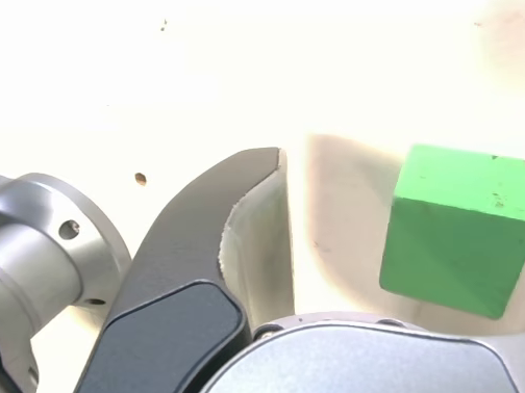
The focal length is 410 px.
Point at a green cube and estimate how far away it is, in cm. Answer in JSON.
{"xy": [464, 225], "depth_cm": 11.9}
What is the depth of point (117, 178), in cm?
22.8
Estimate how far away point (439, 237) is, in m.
0.124
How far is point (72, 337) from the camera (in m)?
0.357
